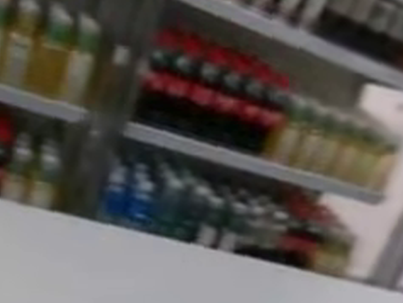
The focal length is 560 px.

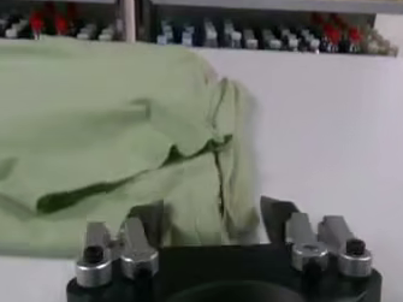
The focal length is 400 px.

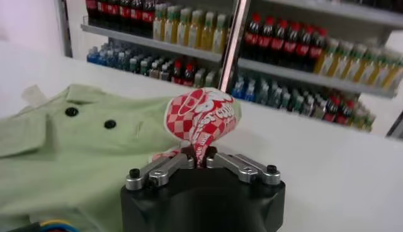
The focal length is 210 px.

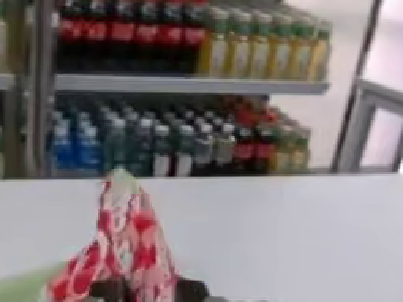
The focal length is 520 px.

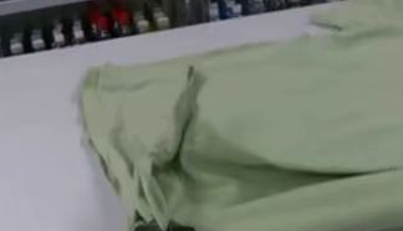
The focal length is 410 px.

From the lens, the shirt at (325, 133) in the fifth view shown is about 0.34 m away.
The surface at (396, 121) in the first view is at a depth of 1.86 m.
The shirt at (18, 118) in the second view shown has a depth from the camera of 0.31 m.
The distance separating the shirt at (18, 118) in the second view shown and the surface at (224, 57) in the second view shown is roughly 0.26 m.
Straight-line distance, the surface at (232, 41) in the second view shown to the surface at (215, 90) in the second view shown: 0.95 m.
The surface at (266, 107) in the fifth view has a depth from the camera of 0.38 m.
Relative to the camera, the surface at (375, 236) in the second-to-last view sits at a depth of 0.57 m.
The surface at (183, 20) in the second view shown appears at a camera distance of 1.49 m.
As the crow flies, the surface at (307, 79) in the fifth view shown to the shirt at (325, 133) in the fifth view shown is 0.10 m.
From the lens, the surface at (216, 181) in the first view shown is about 1.77 m away.
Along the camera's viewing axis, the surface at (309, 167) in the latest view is 0.30 m out.
